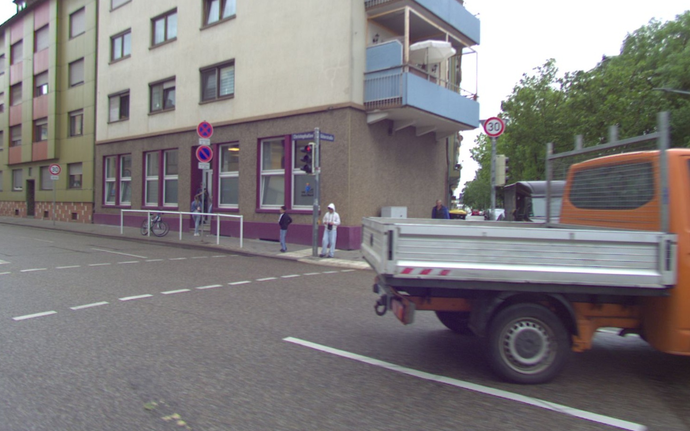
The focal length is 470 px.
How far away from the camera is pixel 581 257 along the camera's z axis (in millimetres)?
3814

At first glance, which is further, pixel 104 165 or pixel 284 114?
pixel 104 165

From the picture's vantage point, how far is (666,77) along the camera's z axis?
1334 inches

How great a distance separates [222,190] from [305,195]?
15.2ft

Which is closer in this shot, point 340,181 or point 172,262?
point 172,262

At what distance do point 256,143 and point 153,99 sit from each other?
807 cm

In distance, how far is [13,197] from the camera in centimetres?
3194

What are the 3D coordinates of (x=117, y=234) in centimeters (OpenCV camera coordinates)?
(-995, 81, 1984)

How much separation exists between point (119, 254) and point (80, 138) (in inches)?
652

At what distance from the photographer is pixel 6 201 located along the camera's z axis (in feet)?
108

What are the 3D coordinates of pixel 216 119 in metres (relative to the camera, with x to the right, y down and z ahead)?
(-5.23, -3.77, 18.58)

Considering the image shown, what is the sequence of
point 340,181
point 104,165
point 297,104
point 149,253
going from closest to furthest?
point 149,253 → point 340,181 → point 297,104 → point 104,165

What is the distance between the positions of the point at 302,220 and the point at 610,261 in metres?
12.6

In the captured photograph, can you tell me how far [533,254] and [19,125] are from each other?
122 ft

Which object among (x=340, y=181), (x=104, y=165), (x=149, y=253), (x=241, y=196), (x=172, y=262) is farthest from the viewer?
(x=104, y=165)

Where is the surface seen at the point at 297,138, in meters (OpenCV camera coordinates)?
(-1.66, -2.61, 16.30)

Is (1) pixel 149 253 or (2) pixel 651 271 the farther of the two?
(1) pixel 149 253

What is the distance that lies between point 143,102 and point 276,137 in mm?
9272

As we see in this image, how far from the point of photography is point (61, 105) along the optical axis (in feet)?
89.1

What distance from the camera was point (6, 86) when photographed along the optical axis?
3222 centimetres

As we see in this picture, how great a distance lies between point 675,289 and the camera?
12.6ft

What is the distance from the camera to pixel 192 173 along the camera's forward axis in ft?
64.5

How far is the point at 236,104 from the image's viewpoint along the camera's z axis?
1788 cm
